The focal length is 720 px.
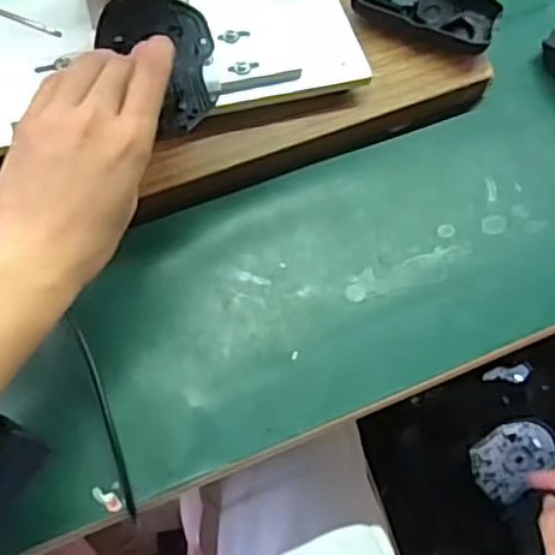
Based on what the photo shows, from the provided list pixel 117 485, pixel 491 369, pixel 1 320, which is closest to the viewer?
pixel 1 320

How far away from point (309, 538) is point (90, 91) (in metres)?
0.361

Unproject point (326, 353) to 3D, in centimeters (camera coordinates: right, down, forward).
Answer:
(3.1, 4.9, 47.8)

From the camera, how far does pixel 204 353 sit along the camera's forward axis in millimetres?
469

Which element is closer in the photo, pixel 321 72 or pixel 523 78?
pixel 321 72

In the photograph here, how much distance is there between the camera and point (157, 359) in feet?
1.523

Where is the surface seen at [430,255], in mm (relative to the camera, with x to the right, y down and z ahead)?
(107, -16, 513)

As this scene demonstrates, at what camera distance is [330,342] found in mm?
482

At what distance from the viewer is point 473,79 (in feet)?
1.792

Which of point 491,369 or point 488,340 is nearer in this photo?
point 488,340

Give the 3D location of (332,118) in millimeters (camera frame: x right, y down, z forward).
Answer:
(40, -117, 524)

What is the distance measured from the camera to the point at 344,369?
1.565ft

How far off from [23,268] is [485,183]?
345 mm

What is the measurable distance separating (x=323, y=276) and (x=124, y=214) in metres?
0.163

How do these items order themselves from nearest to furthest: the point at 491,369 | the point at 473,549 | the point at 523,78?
the point at 523,78 → the point at 473,549 → the point at 491,369

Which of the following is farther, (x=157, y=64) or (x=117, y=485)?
(x=117, y=485)

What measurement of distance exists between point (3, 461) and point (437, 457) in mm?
596

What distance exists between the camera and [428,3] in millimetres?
551

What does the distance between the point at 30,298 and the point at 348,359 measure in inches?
8.53

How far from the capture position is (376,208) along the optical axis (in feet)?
1.707

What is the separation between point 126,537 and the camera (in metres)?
1.078

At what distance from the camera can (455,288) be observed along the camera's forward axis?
1.661 feet

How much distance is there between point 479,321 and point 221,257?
0.593ft
